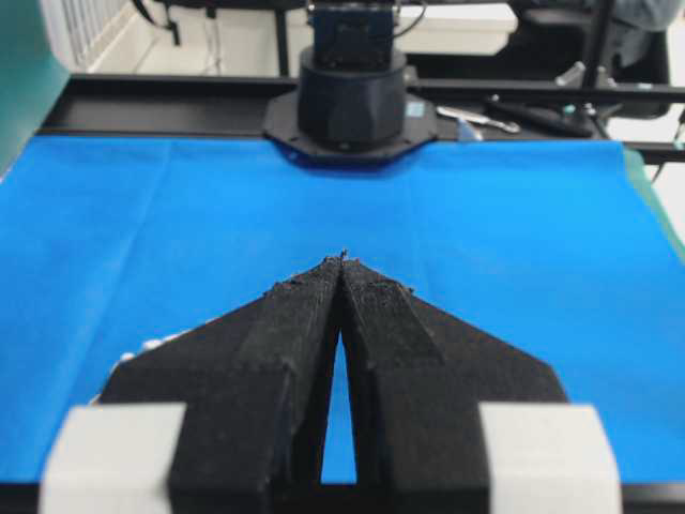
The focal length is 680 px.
Operator: How much distance separates the camera from point (x=133, y=89) (m)?
Robot: Point (x=133, y=89) appears at a camera distance of 0.955 m.
Operator: Locate the blue cloth with one point.
Robot: (x=535, y=237)
Operator: Estimate the camera's range to point (x=347, y=46). Use m.
Robot: Measured from the camera, point (x=347, y=46) is 0.760 m away.
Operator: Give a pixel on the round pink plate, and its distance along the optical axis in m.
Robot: I'd need a view that shows the round pink plate, and this one doesn't.
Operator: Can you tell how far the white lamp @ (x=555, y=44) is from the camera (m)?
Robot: I'd need a view that shows the white lamp, and this one doesn't.
